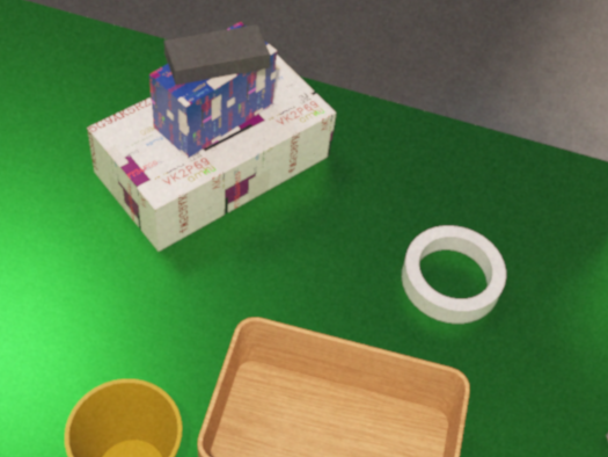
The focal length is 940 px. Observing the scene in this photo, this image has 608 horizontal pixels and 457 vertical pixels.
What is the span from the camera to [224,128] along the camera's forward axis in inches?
37.45

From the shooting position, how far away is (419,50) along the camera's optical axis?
239.0 centimetres

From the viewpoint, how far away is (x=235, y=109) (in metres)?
0.944

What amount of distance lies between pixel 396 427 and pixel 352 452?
4.9cm

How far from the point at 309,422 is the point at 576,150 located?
1.558m

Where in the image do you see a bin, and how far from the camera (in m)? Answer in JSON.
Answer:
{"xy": [334, 434], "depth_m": 0.857}

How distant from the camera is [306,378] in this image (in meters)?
0.887

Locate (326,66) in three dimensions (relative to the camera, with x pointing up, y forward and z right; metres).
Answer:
(0.402, 2.329, 0.055)

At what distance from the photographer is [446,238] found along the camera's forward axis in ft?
3.191

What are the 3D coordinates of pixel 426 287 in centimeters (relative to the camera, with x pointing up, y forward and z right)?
(-5.8, 93.2, 12.2)

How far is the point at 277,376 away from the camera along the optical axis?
34.90 inches

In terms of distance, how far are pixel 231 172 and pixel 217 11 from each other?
156.3cm

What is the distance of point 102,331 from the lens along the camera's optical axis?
90.3cm

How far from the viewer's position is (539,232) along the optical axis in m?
1.012

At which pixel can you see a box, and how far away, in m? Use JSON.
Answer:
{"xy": [214, 172], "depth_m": 0.933}
